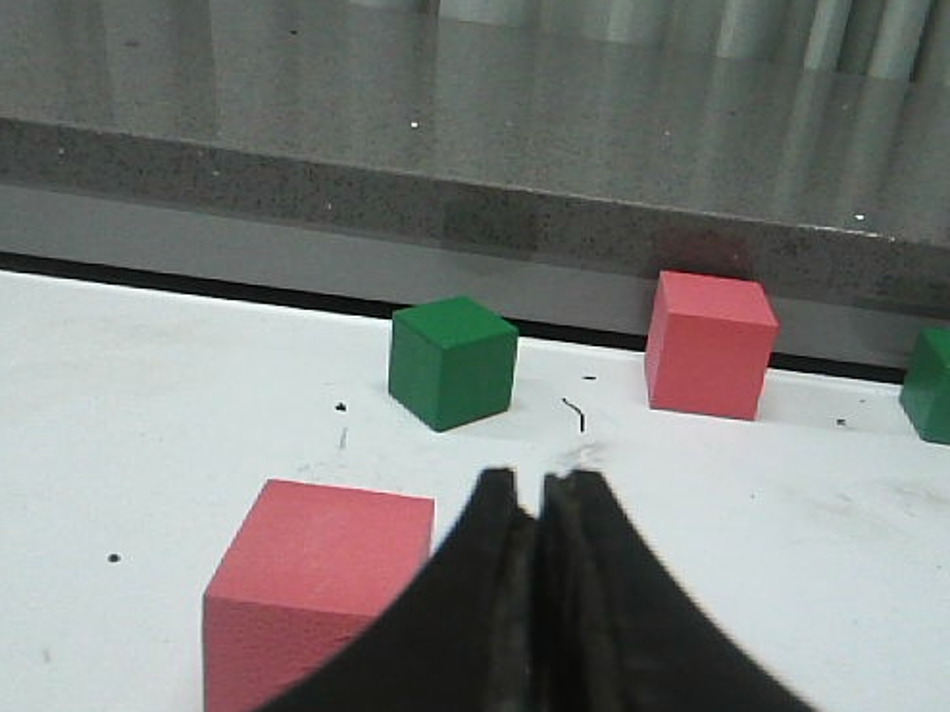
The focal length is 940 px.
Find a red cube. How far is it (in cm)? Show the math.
Location: (714, 326)
Edges: (703, 412), (719, 278)
Span in the image = sqrt((719 - 703)**2 + (412 - 278)**2) = 135 px
Physical span ~ 7.8 cm
Distance = focal length * physical span / span in the image = 940 * 7.8 / 135 = 54.3 cm
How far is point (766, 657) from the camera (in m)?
0.364
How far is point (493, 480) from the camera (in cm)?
11.9
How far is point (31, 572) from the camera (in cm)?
35.4
